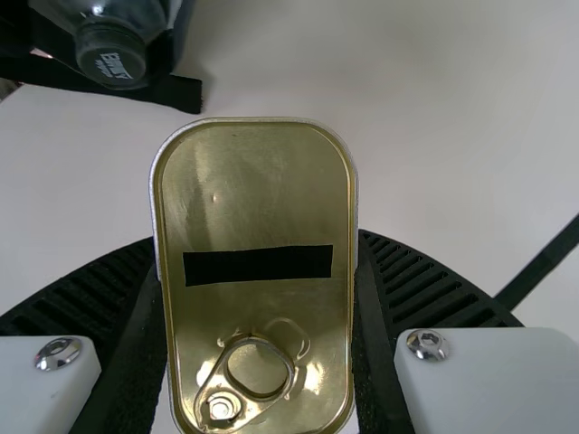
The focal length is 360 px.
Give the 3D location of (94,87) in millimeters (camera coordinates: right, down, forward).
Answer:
(-154, -102, 277)

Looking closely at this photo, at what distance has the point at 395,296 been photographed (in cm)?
8.6

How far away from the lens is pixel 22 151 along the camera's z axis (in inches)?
10.72

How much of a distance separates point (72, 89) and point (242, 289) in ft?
0.867

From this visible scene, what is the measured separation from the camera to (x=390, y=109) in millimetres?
295

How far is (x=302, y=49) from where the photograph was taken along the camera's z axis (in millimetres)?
291

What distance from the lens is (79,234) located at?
0.273 m

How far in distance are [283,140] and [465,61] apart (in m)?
0.278

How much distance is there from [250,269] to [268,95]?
0.219 metres

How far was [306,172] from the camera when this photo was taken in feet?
0.323

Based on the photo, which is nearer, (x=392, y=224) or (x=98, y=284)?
(x=98, y=284)

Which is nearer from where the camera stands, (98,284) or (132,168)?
(98,284)

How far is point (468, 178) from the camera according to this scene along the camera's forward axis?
0.297 m

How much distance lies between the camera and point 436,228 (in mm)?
294

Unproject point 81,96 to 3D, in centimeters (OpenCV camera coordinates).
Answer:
(-16.4, -9.5, 27.7)

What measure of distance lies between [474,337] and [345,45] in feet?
0.925

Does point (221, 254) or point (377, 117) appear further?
point (377, 117)

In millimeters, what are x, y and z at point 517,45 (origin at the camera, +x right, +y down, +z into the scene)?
(198, -148, 305)

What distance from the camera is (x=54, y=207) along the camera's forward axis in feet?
0.894

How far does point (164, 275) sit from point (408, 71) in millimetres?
278
